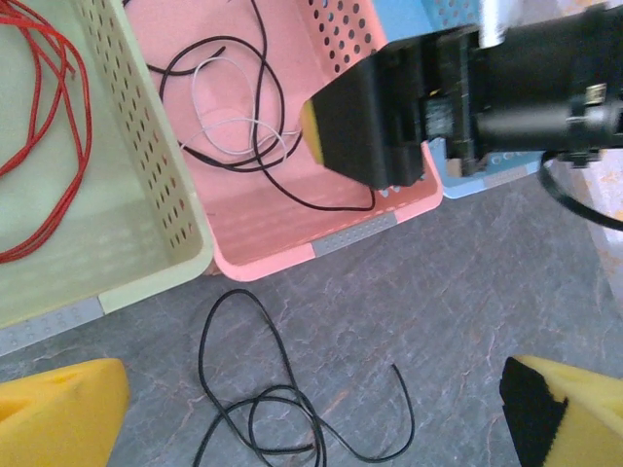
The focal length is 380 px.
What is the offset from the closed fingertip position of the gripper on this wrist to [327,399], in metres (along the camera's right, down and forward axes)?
(0.017, 0.108, 0.235)

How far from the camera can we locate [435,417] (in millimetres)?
382

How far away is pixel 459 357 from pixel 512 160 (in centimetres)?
22.2

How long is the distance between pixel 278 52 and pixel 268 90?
4.8cm

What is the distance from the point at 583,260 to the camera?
0.589 meters

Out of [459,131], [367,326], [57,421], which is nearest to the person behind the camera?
[57,421]

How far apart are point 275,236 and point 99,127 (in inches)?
6.23

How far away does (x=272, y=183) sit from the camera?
0.341 metres

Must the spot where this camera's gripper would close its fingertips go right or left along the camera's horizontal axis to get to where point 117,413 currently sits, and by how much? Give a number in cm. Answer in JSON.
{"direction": "left", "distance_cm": 4.7}

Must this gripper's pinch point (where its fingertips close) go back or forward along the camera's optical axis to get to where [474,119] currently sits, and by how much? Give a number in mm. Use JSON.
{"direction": "forward", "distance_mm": 76}

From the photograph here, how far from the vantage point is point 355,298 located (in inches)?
14.36

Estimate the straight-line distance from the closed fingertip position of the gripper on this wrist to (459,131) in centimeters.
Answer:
11.9

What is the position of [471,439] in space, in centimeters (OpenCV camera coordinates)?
(17.4, 21.6, 40.0)

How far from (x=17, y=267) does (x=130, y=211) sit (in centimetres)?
7.7

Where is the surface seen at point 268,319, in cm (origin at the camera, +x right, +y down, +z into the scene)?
(-3.2, 7.0, 31.3)

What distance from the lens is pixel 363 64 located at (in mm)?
160

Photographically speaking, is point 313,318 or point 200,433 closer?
point 200,433

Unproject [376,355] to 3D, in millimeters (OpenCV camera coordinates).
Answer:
(66, 115, 363)

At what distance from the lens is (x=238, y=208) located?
0.320 m

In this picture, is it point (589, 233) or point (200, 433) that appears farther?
point (589, 233)

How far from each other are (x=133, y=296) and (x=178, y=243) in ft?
0.221

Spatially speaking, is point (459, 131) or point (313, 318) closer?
point (459, 131)

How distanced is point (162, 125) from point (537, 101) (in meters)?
0.191

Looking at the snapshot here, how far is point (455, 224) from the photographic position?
0.457m

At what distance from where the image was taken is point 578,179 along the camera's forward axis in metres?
0.670

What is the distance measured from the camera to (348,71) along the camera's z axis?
16.6cm

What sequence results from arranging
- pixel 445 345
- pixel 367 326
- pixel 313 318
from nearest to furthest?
pixel 313 318 → pixel 367 326 → pixel 445 345
